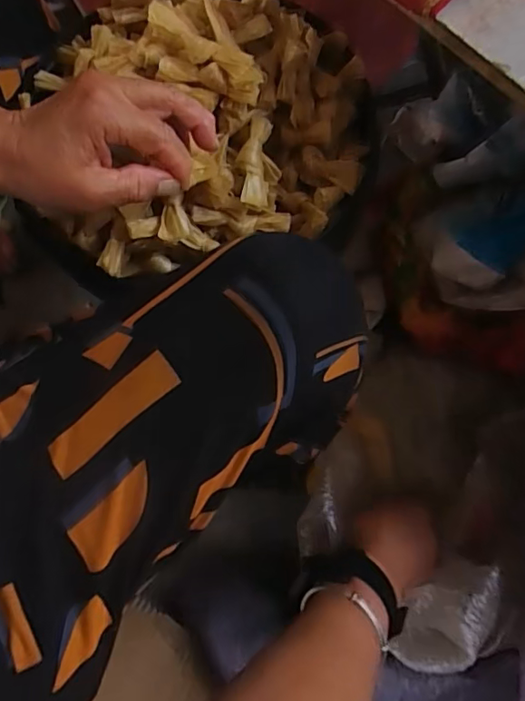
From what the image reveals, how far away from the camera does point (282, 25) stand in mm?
379

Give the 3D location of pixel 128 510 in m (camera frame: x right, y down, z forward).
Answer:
(-0.069, 0.079, 0.284)

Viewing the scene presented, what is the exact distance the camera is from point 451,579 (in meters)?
0.468

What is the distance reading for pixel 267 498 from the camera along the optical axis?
681 mm

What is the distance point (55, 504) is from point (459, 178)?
1.309ft

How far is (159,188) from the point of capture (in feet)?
0.991

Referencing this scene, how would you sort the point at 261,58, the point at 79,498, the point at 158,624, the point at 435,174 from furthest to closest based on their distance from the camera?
the point at 158,624 > the point at 435,174 > the point at 261,58 > the point at 79,498

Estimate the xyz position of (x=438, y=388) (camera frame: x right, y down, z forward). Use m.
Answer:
(0.177, 0.033, 0.547)

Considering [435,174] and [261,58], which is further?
[435,174]

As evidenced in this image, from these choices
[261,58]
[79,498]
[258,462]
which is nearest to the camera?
[79,498]

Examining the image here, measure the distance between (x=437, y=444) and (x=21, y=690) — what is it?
15.39 inches

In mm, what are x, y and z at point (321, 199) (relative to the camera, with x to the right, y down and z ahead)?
(46, -120, 396)

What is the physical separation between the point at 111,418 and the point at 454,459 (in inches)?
14.53

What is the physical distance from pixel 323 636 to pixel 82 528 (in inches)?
6.92

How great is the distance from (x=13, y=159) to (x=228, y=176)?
158 millimetres

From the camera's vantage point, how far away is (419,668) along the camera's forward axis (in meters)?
0.457

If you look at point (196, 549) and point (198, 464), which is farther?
point (196, 549)

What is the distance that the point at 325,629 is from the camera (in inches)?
14.57

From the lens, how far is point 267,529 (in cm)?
67.3

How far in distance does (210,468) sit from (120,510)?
0.163 feet

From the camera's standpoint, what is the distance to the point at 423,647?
454 millimetres

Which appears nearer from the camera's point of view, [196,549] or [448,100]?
[448,100]

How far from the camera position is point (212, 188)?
1.191 feet
